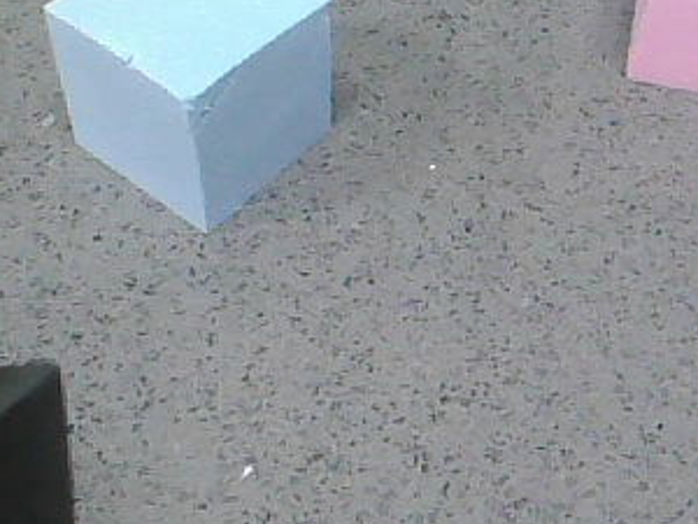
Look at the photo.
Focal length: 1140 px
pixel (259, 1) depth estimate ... 34 cm
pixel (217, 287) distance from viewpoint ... 35 cm
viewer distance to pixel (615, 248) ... 36 cm
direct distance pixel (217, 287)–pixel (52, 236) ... 5 cm
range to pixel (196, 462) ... 32 cm
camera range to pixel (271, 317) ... 35 cm
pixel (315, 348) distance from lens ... 34 cm
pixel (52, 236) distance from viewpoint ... 37 cm
